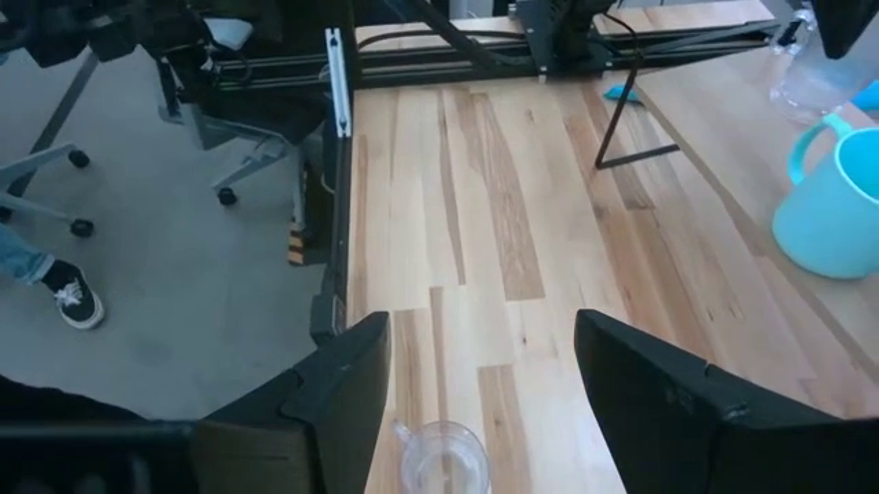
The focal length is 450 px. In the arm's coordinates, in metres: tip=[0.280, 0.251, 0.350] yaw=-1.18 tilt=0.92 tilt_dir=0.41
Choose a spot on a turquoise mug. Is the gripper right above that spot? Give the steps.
Turquoise mug: pixel (826, 224)
Going straight down, the gripper lands at: (460, 473)
Gap right in the image ~ 0.267 m
Gap up in the image ~ 0.146 m
Image right, in the arm's axes = (cos(yaw), sin(yaw)) = (cos(-1.18), sin(-1.18)) = (0.381, -0.925)
Image up, in the arm's axes = (-sin(yaw), cos(yaw)) = (0.925, 0.381)
Move = gap right * image right + gap up * image up = 0.267 * (0.381, -0.925) + 0.146 * (0.925, 0.381) = (0.237, -0.191) m
Goal = tip + move = (0.280, 0.251) + (0.237, -0.191) = (0.517, 0.060) m
Length of the move = sqrt(0.237**2 + (-0.191)**2) = 0.304 m
Lined up (within 0.02 m)? 0.304 >= 0.02, so no
